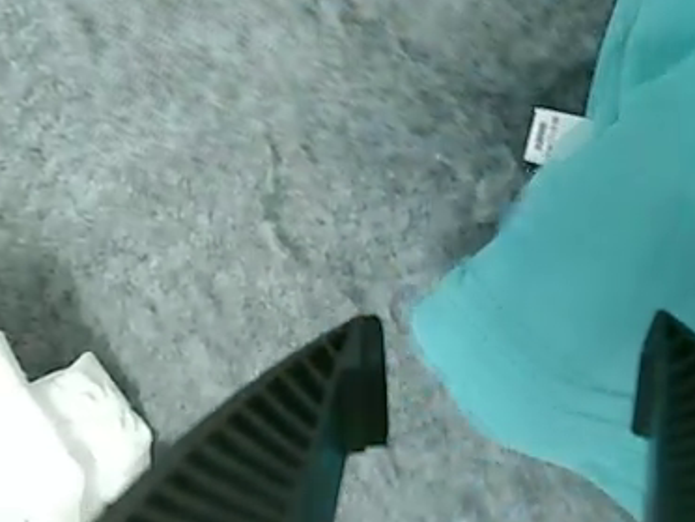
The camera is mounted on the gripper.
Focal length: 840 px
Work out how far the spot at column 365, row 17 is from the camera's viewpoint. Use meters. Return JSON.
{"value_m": 0.228}
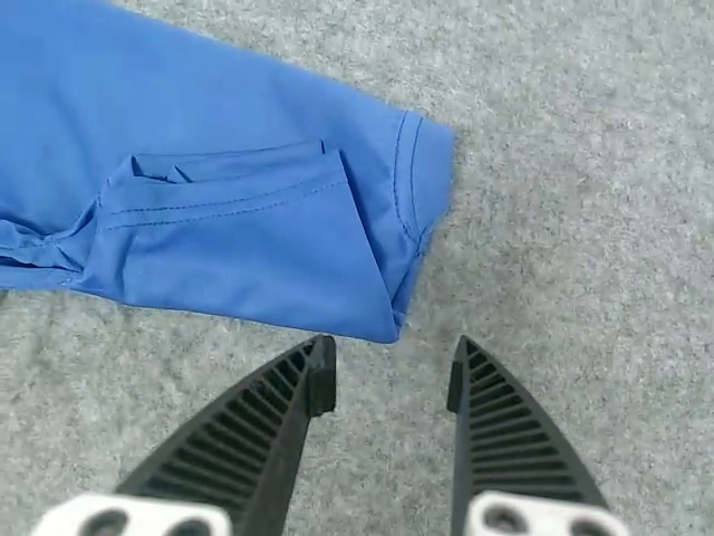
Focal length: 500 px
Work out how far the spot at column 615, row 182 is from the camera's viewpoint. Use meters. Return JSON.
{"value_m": 0.288}
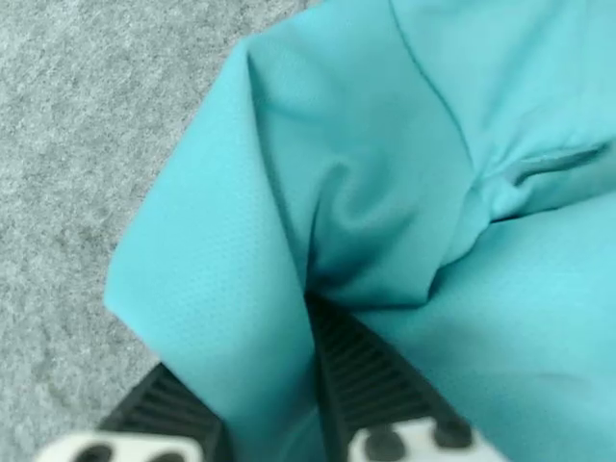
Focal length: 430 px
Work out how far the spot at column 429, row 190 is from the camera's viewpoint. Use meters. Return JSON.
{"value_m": 0.129}
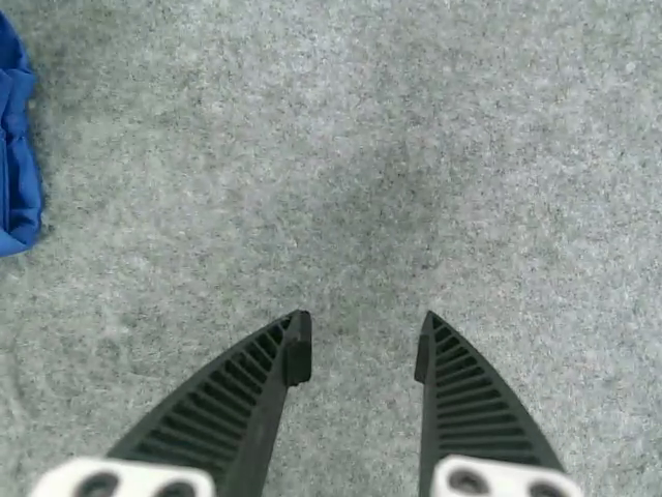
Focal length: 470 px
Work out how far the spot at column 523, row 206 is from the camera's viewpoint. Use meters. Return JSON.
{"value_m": 0.262}
